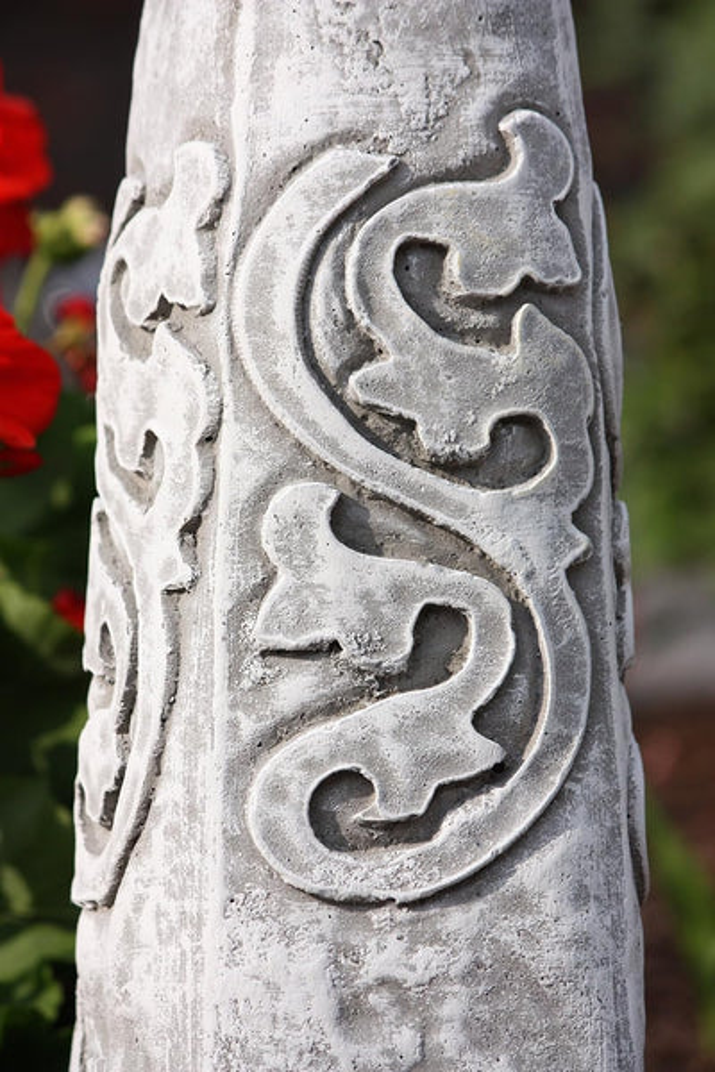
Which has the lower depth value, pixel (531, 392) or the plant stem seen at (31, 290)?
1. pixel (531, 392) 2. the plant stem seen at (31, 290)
1

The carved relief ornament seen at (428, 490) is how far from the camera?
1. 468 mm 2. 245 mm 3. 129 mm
1

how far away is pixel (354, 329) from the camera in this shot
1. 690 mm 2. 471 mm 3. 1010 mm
2

